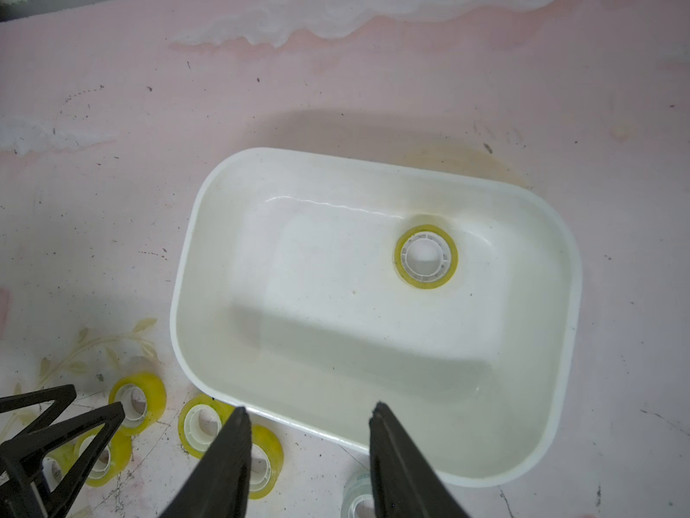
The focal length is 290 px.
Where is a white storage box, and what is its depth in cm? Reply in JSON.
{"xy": [183, 292], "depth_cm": 22.6}
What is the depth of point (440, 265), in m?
0.24
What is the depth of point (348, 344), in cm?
24.7
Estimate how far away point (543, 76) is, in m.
0.24
